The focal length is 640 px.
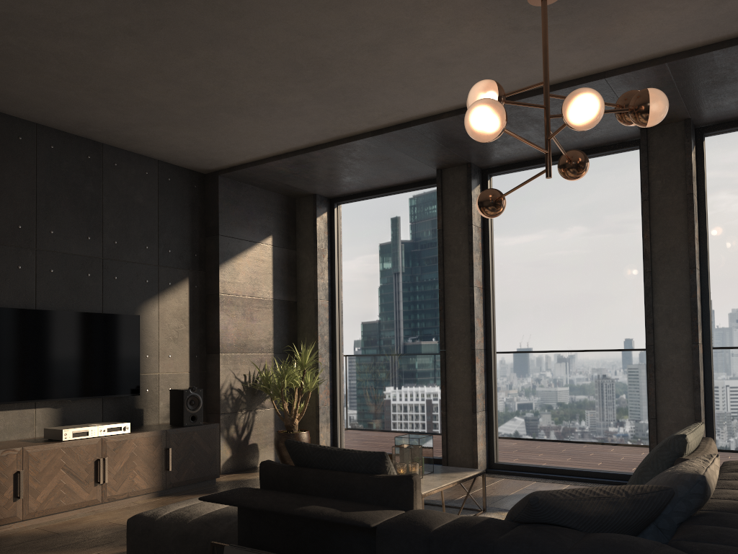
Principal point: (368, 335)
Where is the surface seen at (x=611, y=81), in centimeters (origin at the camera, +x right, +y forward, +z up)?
(167, 438, 175)

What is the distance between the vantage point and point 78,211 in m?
5.37

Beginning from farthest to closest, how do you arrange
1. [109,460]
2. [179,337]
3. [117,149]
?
[179,337]
[117,149]
[109,460]

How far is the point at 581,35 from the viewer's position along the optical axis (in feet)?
12.6

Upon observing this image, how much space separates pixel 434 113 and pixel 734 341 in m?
3.03

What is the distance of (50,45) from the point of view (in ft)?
12.7

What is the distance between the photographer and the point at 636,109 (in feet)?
10.5

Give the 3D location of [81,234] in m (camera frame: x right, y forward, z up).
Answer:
(-2.43, 5.39, 0.85)

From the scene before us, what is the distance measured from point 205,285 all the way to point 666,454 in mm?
4866

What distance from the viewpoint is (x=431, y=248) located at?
671 centimetres

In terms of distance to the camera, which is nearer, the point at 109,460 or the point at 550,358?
the point at 109,460

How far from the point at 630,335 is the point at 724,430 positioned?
3.45ft

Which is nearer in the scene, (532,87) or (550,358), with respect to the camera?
(532,87)

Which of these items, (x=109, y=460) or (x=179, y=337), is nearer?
(x=109, y=460)

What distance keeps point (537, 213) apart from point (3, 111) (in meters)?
4.60

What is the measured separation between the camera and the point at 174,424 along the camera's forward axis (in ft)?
18.8

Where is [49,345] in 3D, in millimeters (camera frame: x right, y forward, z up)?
(-2530, 5037, -83)

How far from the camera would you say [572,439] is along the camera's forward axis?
5849mm

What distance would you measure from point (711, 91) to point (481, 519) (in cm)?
405

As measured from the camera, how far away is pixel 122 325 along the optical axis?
559 centimetres

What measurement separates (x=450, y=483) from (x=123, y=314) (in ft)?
10.7

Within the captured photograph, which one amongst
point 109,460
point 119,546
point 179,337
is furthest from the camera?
point 179,337

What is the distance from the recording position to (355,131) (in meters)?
5.41
